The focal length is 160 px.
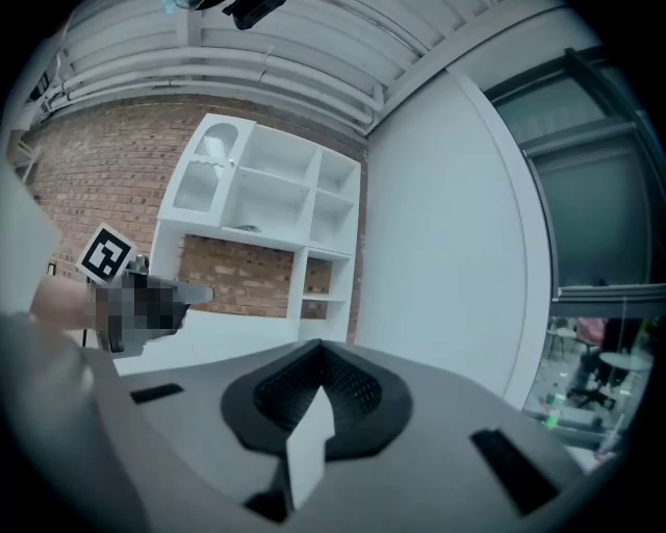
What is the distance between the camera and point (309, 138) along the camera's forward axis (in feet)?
3.585

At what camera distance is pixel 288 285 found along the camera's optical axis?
39.37 inches

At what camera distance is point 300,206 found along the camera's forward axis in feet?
2.965

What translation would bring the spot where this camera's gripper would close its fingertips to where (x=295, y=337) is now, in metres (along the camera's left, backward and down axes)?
(0.154, -0.610, 0.294)

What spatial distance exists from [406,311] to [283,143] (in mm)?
1233

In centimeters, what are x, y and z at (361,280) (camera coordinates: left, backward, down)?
(-26.9, -124.8, 11.6)

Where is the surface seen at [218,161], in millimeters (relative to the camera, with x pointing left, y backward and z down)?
(501, -552, -475)

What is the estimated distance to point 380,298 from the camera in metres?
1.045

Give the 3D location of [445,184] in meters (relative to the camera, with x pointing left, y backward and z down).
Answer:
(-0.639, -0.683, -0.443)

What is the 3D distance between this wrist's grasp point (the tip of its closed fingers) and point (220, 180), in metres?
0.785

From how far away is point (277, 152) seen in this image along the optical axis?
0.854 m

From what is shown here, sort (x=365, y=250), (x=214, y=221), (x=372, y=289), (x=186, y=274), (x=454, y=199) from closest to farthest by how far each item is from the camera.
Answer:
(x=214, y=221)
(x=454, y=199)
(x=186, y=274)
(x=372, y=289)
(x=365, y=250)

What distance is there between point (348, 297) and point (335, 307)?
0.423 ft

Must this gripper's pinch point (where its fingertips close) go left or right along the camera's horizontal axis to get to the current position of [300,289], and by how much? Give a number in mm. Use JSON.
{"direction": "left", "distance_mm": 127}

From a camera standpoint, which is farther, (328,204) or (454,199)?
(328,204)

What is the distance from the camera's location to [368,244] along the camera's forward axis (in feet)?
4.034

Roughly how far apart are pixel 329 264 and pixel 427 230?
0.671m

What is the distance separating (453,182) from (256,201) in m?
1.120

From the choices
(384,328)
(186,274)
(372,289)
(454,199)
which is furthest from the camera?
(372,289)

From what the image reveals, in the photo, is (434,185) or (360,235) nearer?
(434,185)

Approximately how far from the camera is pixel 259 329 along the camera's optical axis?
865 millimetres

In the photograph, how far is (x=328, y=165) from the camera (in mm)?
948

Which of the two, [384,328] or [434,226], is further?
[384,328]

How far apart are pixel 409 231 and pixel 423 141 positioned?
25.85 inches

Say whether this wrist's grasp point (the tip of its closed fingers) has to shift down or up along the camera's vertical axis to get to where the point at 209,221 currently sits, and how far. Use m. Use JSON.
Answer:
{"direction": "up", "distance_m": 0.240}

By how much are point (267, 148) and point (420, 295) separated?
1.254 meters

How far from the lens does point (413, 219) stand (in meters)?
0.871
